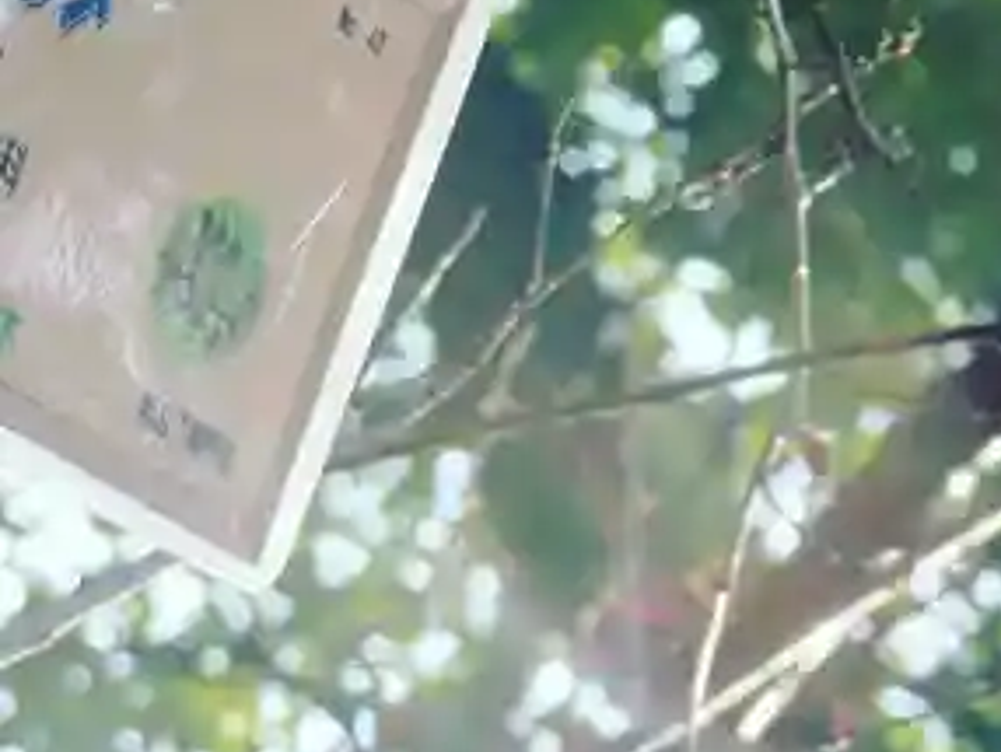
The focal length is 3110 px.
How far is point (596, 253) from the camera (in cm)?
55.2
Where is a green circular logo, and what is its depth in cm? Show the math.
Location: (211, 278)
Opposite edges: (194, 362), (225, 201)
Size in pixels = √((225 − 194)² + (362 − 201)²) = 164 px
Physical size ≈ 1.7 cm
Depth = focal length × physical size ÷ size in pixels = 3110 × 1.7 ÷ 164 = 32.2 cm
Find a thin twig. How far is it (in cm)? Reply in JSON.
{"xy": [789, 166], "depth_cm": 54.4}
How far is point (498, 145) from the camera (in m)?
0.54
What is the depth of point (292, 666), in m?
0.55
